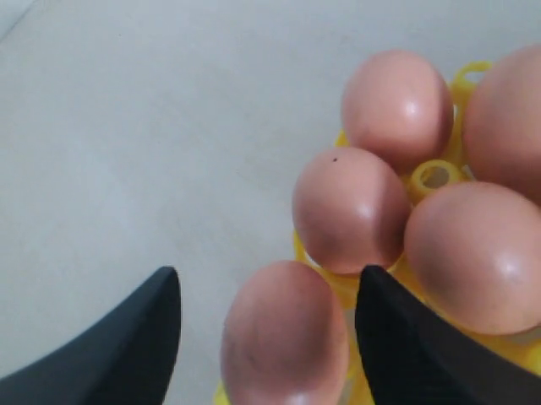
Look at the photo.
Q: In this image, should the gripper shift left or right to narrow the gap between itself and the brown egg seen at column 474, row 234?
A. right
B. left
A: A.
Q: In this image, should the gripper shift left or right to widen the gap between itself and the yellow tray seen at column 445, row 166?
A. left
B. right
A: A.
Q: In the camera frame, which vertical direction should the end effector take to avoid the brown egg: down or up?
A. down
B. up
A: A.
